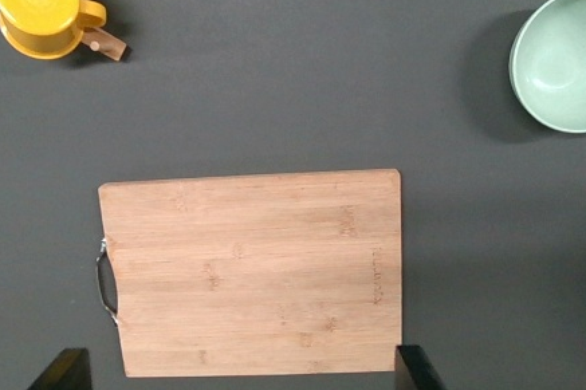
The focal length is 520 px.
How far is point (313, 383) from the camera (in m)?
0.627
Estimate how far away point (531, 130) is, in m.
0.552
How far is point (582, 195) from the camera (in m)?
0.564
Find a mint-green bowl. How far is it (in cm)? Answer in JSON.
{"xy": [585, 58], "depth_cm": 52.3}
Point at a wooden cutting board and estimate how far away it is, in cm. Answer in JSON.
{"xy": [251, 275], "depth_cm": 59.3}
